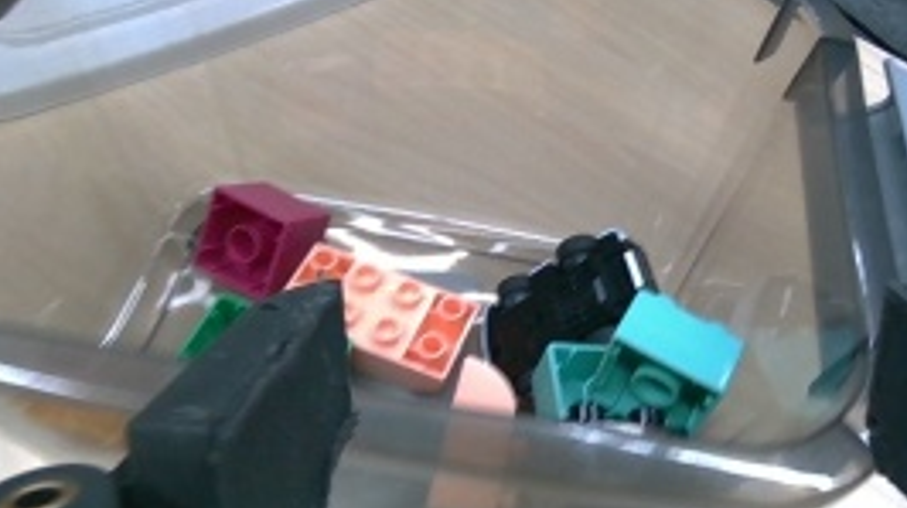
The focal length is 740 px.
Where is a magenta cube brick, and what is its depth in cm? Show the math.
Pixel: (267, 226)
Opposite edges: (206, 218), (297, 257)
Apparent size = sqrt((297 - 206)**2 + (257 - 218)**2) = 99 px
True size ~ 3.6 cm
Distance = focal length * true size / apparent size = 740 * 3.6 / 99 = 26.9 cm
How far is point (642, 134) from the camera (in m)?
0.26
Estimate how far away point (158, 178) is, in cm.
29.7
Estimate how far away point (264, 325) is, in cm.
8.2
